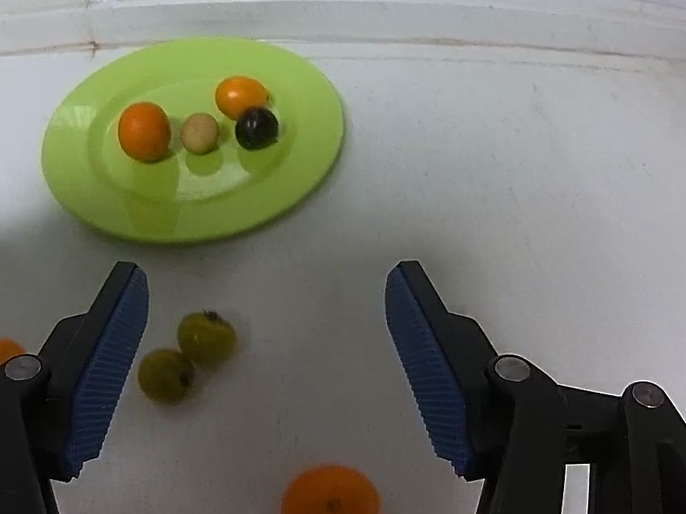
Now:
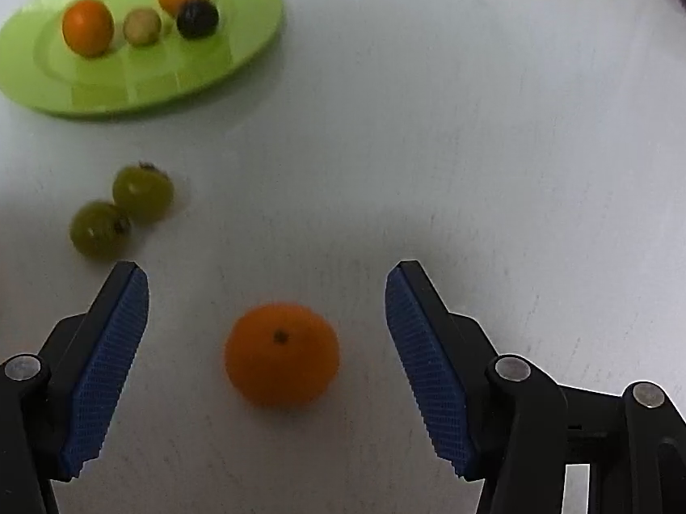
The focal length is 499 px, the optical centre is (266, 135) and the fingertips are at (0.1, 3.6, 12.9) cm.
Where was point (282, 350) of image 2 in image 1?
out of view
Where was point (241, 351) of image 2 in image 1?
[298, 510]
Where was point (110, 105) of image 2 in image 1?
[169, 235]
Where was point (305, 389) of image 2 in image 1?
out of view
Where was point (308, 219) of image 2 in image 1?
[359, 367]
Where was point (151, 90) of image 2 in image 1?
[210, 217]
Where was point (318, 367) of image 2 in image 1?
out of view
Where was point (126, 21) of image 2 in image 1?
[183, 127]
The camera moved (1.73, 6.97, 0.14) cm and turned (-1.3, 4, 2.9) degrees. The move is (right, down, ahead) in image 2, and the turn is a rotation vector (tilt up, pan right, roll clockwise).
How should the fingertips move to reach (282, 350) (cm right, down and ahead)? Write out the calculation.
In image 1: out of view, so can't triangulate
Depth by eye ≈ 15.1 cm
Right of the camera ≈ 0.5 cm
Down from the camera ≈ 7.0 cm
From the fingertips = (right, down, depth) − fingertips = (0.5, 7.0, 15.1) − (0.1, 3.6, 12.9) = (0.4, 3.4, 2.2) cm
Between the fingers? no
